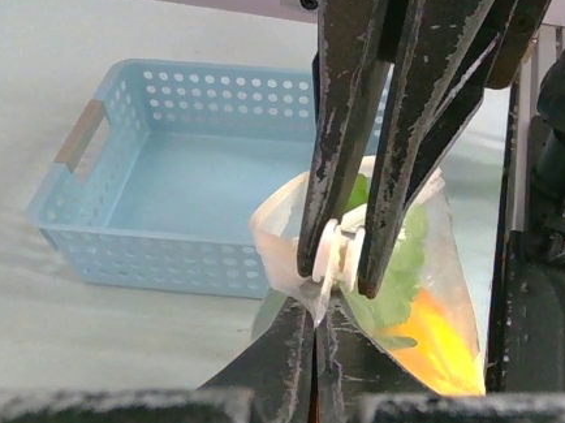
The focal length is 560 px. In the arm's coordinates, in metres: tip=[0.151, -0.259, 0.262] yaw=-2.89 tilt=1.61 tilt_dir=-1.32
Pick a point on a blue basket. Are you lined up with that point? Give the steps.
Blue basket: pixel (142, 211)
Where the gripper would land if lowered straight down: (318, 296)
Offset right in the image ~ -0.165 m
Offset up in the image ~ 0.265 m
Image right, in the arm's axes = (cos(yaw), sin(yaw)) = (cos(-2.89), sin(-2.89)) = (-0.969, -0.249)
Image up, in the arm's axes = (-sin(yaw), cos(yaw)) = (0.249, -0.969)
Move = offset right * image right + offset up * image up = -0.165 * (-0.969, -0.249) + 0.265 * (0.249, -0.969) = (0.226, -0.216) m
Goal = tip + move = (0.151, -0.259) + (0.226, -0.216) = (0.377, -0.475) m
Distance to move = sqrt(0.226**2 + (-0.216)**2) = 0.313 m
Lined up (within 0.02 m)? 0.313 >= 0.02, so no
